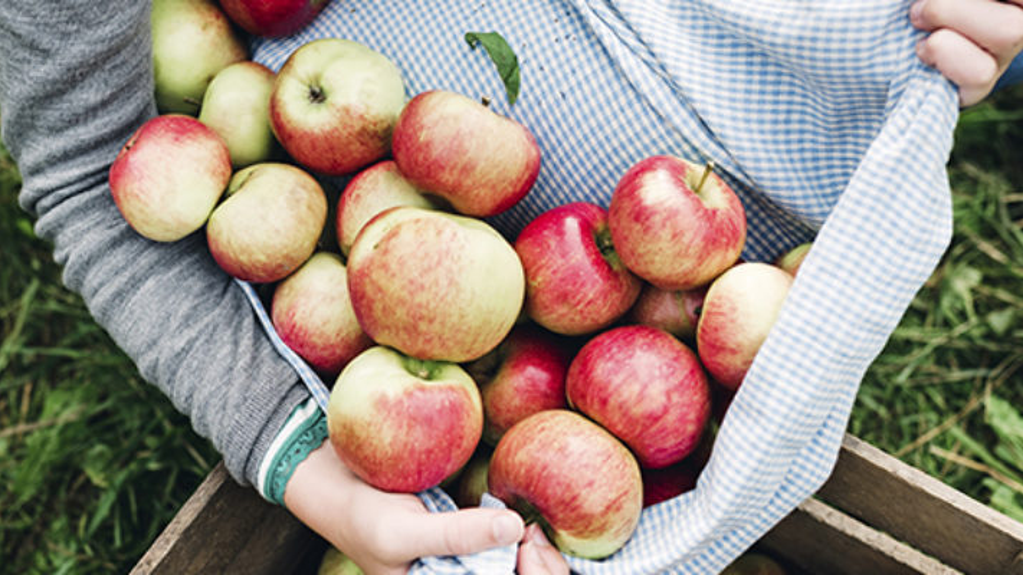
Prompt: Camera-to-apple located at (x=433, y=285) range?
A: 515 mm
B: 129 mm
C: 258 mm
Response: A

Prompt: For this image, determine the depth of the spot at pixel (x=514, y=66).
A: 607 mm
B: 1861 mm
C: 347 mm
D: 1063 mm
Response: A

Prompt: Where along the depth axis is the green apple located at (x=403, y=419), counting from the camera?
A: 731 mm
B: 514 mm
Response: B

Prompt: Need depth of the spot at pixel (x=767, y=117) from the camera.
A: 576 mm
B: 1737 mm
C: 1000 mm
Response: A

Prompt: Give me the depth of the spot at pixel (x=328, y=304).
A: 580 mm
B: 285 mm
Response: A

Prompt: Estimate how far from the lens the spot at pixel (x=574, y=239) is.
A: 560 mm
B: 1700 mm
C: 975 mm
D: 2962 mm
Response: A

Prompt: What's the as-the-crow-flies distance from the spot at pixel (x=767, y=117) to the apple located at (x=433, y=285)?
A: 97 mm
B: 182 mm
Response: B

